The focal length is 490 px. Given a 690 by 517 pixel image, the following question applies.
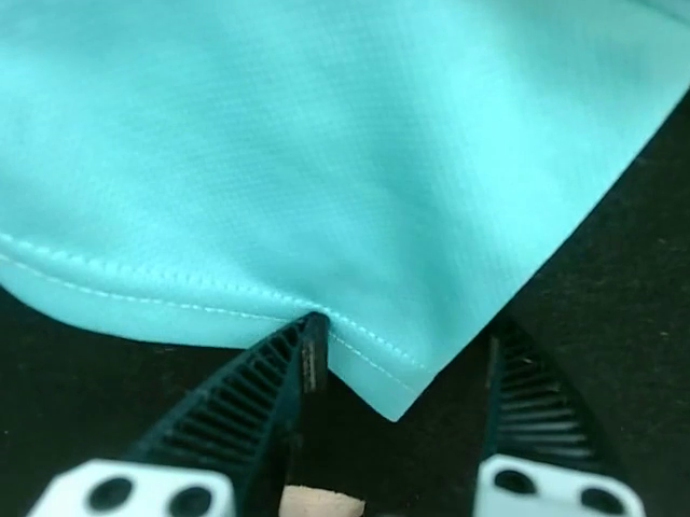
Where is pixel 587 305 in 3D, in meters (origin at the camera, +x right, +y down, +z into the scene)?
(0.061, 0.013, 0.122)

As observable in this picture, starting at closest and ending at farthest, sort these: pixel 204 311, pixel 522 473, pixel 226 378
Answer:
1. pixel 522 473
2. pixel 226 378
3. pixel 204 311

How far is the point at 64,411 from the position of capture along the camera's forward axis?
156mm

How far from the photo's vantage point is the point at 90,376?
0.147 metres

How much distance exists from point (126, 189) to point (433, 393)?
9.9cm

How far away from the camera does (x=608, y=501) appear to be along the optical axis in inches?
2.89

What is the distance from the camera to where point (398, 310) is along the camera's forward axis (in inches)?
5.07

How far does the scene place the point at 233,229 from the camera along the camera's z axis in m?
0.128

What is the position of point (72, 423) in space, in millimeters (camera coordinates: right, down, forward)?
(-86, 56, 158)

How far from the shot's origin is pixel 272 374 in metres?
0.105

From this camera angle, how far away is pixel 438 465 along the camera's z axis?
15.4 centimetres

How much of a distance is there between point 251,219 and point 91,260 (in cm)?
4.3

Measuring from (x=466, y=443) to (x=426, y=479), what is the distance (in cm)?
2.1

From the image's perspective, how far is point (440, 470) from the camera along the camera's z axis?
155mm

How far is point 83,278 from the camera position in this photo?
0.423 ft

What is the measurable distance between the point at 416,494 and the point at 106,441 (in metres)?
0.103

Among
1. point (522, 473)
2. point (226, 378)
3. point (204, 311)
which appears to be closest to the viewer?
point (522, 473)

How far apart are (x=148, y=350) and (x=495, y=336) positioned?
0.305ft

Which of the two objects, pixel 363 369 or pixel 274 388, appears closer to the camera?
pixel 274 388

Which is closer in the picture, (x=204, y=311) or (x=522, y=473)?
(x=522, y=473)

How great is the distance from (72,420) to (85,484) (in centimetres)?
9.8

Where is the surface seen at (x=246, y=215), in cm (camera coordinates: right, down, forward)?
(-2.4, -0.9, 12.6)

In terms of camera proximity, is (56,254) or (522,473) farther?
(56,254)
